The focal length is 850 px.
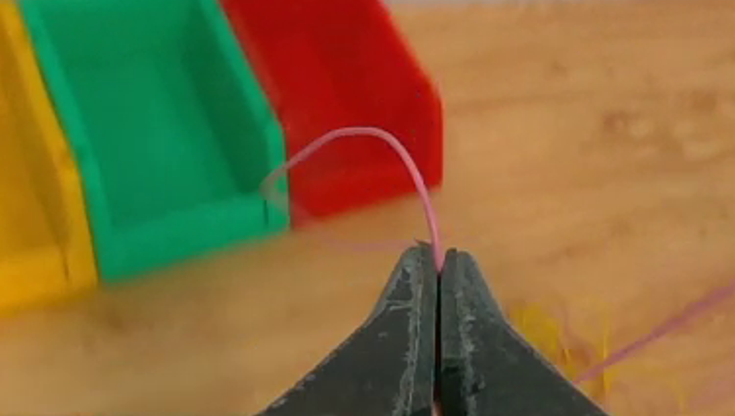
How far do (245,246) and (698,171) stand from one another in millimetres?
419

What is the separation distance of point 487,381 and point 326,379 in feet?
0.055

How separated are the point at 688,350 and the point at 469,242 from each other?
19.0 centimetres

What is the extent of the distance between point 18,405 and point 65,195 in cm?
11.9

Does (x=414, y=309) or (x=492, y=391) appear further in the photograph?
(x=414, y=309)

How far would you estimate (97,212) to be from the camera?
0.491 meters

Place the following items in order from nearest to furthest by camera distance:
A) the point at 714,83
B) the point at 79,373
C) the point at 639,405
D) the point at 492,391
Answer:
the point at 492,391
the point at 79,373
the point at 639,405
the point at 714,83

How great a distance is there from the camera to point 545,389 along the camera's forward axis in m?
0.086

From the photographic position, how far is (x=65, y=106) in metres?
0.501

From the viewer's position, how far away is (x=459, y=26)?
750 millimetres

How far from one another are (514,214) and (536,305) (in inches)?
3.03

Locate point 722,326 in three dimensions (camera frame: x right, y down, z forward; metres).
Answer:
(0.284, 0.095, 0.659)

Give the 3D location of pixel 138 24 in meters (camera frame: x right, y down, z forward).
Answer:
(-0.155, -0.125, 0.588)

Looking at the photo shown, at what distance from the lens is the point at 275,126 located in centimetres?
53.6

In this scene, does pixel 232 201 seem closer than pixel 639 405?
Yes

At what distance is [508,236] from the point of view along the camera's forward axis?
64.4 centimetres

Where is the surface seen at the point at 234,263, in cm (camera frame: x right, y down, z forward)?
(-8.6, 3.6, 56.9)

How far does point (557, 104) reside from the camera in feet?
2.407

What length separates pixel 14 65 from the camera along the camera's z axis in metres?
0.521

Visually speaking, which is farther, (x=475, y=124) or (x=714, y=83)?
(x=714, y=83)

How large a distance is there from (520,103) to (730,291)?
0.235 m

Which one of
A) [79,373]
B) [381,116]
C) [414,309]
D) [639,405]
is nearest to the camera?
[414,309]

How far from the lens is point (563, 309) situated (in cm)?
62.5
